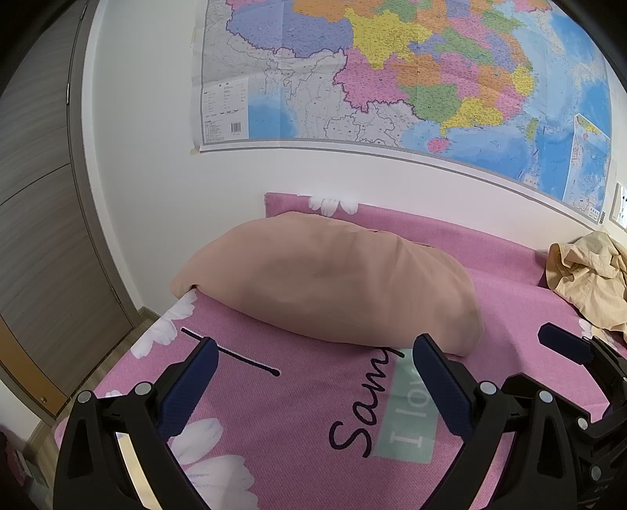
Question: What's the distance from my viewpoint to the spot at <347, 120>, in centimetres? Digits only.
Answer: 33.8

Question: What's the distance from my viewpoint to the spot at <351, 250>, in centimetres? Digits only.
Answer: 26.3

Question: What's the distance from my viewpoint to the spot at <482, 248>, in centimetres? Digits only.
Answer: 34.3

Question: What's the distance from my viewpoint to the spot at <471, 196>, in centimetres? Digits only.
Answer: 32.7

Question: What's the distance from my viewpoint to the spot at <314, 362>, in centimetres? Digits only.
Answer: 20.2

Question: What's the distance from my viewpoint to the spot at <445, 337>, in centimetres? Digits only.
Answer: 19.6

